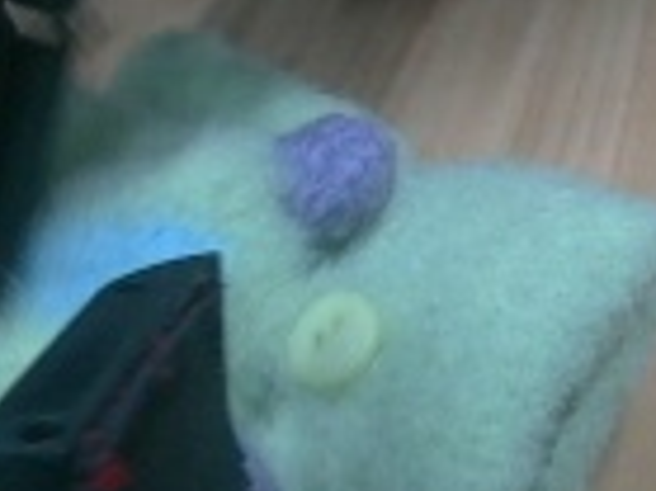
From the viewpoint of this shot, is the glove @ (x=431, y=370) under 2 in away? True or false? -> false
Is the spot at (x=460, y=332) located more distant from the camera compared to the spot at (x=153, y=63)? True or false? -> false
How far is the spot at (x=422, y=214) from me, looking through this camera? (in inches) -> 4.6 in
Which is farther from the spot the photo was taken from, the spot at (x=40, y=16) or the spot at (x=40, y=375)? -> the spot at (x=40, y=16)
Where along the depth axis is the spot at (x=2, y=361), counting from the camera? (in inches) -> 4.0 in
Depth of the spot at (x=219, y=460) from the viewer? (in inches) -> 3.5 in
